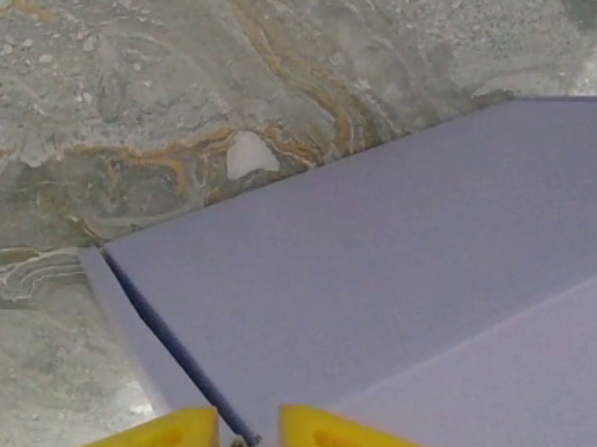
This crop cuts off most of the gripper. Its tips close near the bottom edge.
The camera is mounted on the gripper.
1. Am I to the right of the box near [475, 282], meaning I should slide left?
no
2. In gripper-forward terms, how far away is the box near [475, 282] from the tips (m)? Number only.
0.04
